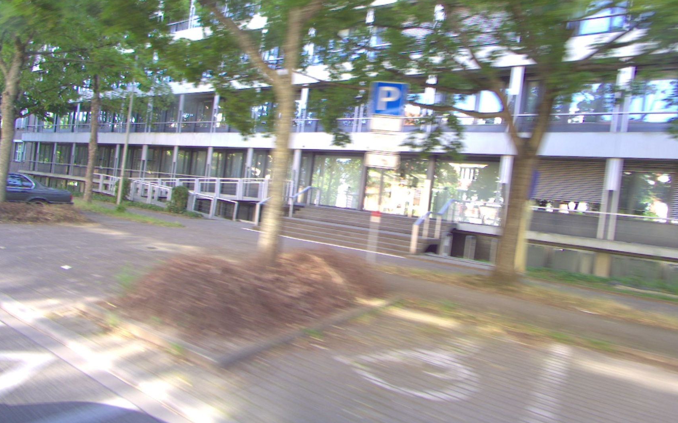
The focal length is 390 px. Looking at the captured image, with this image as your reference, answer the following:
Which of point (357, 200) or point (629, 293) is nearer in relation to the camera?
point (629, 293)

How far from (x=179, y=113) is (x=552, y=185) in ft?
80.3

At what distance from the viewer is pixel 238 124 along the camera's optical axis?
1087 centimetres

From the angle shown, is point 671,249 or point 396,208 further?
point 396,208

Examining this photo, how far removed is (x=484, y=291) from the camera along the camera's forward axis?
7743 millimetres

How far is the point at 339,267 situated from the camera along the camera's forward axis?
21.2ft

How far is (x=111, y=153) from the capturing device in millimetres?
35920

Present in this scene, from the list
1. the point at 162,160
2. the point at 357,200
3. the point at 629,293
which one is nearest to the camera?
the point at 629,293

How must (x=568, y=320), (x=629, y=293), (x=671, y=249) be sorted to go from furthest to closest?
1. (x=671, y=249)
2. (x=629, y=293)
3. (x=568, y=320)

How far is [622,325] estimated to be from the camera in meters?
6.07

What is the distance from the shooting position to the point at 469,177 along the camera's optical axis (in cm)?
1834

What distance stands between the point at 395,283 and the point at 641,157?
448 inches

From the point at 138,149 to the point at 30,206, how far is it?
21.2 meters

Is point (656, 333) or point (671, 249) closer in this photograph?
point (656, 333)

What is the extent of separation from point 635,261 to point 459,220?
6.98 meters

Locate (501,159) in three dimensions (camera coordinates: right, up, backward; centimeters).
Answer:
(722, 223, -1723)

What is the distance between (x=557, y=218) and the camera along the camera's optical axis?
15.8m

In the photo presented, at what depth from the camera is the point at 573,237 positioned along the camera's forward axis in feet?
46.9

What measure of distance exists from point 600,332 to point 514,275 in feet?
8.20

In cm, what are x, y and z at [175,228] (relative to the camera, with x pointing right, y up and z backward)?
(-587, -60, -1456)

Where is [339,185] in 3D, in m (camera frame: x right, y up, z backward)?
(0.08, 1.40, -22.46)

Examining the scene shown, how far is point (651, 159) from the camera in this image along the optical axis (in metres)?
13.3

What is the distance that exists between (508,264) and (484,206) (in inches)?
413
